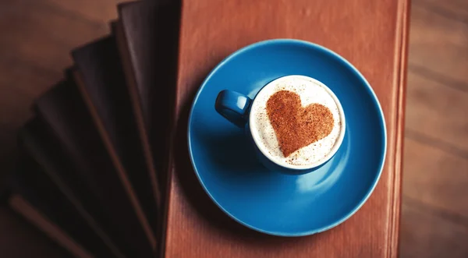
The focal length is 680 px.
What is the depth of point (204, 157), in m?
0.505
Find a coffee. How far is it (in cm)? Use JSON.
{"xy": [296, 121], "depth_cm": 47.4}
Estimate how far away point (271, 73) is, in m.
0.526
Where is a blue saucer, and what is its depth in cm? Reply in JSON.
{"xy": [272, 186], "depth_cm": 50.6}
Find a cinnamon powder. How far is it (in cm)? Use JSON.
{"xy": [297, 121], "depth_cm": 47.4}
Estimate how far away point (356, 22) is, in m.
0.559
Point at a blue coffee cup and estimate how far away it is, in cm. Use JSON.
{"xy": [242, 120], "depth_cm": 48.5}
